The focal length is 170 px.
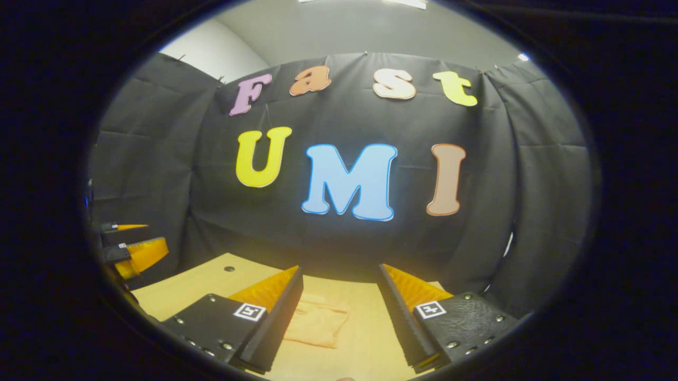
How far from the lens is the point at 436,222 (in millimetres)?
569

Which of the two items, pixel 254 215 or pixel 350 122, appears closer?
pixel 350 122

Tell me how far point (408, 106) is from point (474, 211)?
0.560 meters

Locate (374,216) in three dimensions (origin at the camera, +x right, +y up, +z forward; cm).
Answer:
(12.7, -8.5, 59.4)

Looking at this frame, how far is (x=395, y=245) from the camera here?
1.971 feet

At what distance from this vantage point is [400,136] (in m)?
0.571

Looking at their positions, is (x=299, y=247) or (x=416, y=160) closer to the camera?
(x=416, y=160)

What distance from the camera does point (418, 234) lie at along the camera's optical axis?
0.583 meters

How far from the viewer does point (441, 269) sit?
1.931 ft

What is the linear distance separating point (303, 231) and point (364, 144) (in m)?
0.445

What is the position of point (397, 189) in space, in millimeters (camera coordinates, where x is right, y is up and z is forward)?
(205, 22, 578)

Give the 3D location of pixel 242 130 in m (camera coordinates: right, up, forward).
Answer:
(-0.503, 0.379, 0.717)

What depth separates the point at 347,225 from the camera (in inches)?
24.24

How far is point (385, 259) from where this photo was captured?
0.615 m

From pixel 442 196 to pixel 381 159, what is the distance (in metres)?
0.280

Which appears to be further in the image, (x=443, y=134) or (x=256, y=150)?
(x=256, y=150)

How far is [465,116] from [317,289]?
106.3 centimetres

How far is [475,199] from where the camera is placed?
0.527 m

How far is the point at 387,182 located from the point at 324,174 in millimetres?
229

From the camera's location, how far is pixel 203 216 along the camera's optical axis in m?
0.731

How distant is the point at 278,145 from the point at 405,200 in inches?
22.28
